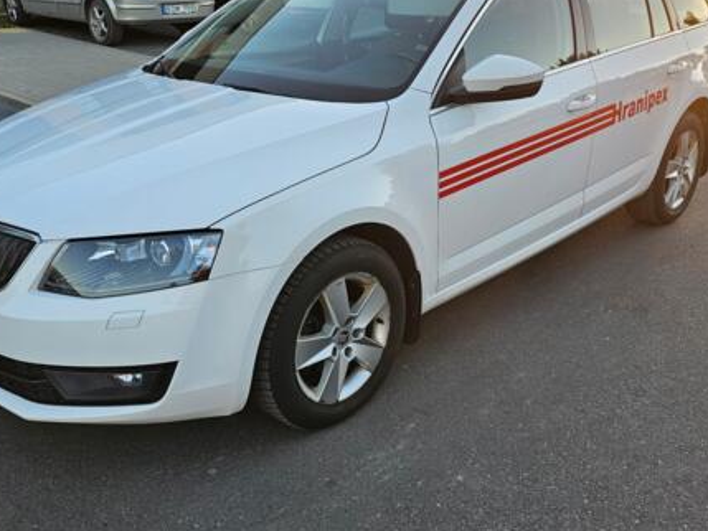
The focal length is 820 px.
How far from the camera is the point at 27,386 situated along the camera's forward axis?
2.63m

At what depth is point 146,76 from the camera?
397cm

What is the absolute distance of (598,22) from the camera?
4.24 metres

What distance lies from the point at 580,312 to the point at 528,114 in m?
1.13

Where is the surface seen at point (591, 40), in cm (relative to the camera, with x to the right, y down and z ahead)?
(119, -113, 417)

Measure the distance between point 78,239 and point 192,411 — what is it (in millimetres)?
666

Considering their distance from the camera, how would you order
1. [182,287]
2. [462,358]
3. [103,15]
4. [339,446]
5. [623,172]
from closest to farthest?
[182,287], [339,446], [462,358], [623,172], [103,15]

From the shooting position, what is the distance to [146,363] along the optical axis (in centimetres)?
255

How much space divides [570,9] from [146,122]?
2181 mm

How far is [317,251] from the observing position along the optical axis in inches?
112

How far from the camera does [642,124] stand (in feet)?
15.3

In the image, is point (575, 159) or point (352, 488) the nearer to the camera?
point (352, 488)

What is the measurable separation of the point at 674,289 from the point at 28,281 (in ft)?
11.1

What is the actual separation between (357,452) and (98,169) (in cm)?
137

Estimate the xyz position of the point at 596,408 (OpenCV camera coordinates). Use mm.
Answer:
(975, 575, 3328)

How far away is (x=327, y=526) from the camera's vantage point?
2622mm

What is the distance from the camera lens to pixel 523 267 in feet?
15.6

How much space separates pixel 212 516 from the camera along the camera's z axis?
2.66m

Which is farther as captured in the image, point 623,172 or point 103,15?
point 103,15

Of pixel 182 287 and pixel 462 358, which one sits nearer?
pixel 182 287

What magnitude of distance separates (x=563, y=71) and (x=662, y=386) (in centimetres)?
153

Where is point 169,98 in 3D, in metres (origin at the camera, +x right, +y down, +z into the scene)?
(-0.79, -0.71, 3.47)

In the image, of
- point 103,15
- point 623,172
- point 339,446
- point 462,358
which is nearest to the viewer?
point 339,446
